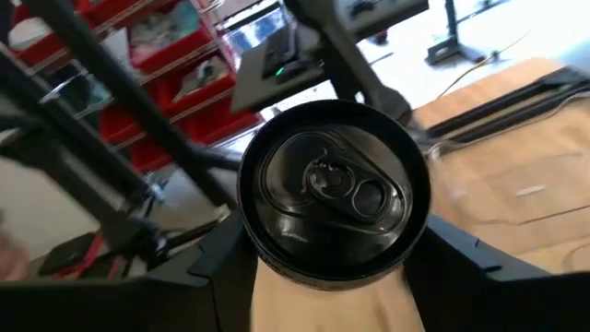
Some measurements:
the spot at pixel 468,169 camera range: 56.1 cm
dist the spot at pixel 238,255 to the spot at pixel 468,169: 58.8 cm
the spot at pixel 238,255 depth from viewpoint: 7.7 cm
